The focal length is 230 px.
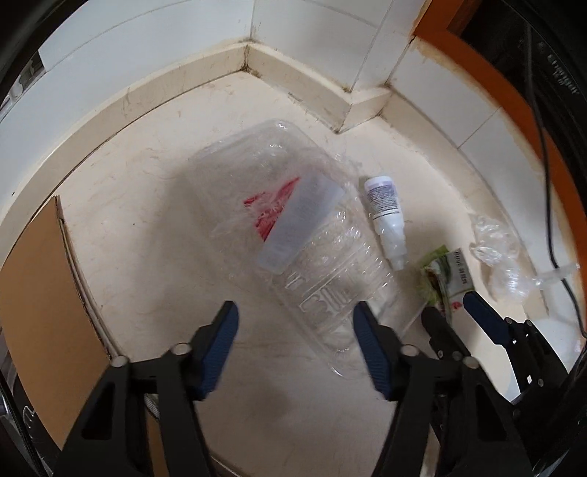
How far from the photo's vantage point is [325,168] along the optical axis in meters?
0.173

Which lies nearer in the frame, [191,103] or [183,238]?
[183,238]

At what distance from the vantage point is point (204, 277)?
13.1 cm

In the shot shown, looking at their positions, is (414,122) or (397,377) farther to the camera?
(414,122)

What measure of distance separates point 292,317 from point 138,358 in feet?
0.342

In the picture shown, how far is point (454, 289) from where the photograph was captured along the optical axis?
15.0 cm

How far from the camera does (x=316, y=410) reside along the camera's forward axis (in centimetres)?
11.6

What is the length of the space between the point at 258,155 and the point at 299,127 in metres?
0.053

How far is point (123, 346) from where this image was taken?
0.105 meters

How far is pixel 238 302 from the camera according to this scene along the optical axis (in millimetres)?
131

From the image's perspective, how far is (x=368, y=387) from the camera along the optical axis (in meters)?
0.126

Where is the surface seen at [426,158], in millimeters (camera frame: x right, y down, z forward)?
(153, -102, 210)

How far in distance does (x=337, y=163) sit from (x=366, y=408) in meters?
0.190

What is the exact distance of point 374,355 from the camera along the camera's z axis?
0.265 ft

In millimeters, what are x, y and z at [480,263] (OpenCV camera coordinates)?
(202, 16, 181)

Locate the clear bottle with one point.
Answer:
(316,235)

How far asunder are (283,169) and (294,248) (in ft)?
0.277
